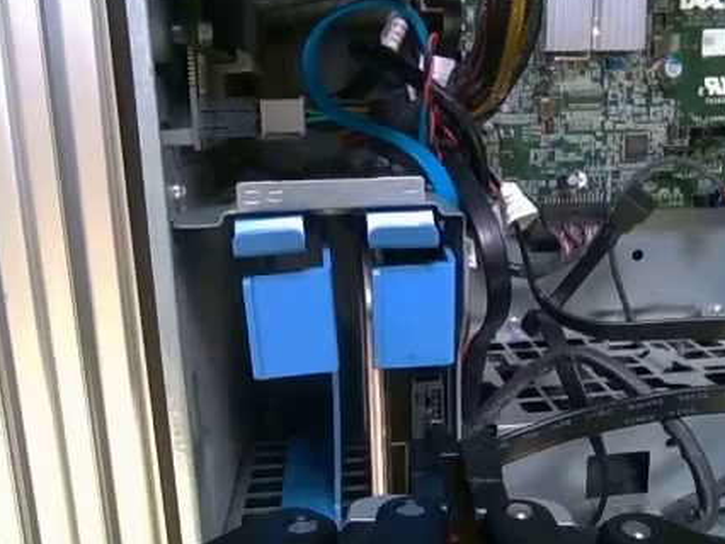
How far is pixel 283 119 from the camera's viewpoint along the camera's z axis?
20.2 centimetres

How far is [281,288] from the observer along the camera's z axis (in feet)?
0.527

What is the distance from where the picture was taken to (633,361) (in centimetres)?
28.5

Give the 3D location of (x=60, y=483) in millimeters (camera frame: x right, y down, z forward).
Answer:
(-148, 104, 337)

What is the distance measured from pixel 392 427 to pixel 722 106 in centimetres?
22.5

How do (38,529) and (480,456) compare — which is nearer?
(480,456)

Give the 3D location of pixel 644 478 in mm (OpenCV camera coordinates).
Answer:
(105, 77, 246)

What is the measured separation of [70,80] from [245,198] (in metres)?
0.186

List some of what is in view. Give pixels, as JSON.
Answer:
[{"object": "wire", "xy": [480, 453]}]

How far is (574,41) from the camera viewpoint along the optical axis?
0.276m

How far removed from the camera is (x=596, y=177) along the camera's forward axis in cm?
29.7

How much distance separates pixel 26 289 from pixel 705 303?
1.073ft

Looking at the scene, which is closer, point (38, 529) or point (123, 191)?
point (123, 191)

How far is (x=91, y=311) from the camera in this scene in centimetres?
31.9

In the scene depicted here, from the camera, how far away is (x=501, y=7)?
209 millimetres

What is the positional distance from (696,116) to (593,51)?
5.9 centimetres

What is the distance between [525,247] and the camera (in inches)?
11.83

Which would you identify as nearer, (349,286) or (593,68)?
(349,286)
